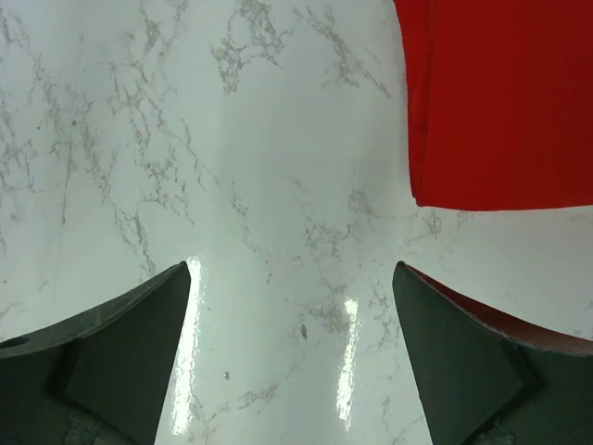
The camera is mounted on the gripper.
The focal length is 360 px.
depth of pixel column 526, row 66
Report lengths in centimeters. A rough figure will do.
24 cm.
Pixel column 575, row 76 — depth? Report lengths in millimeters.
237 mm.
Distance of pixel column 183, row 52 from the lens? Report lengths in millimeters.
335 mm.
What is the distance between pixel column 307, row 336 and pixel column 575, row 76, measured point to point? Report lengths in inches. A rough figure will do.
11 in.
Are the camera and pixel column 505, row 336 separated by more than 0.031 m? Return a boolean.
True
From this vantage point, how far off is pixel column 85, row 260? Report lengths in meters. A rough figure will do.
0.34 m.
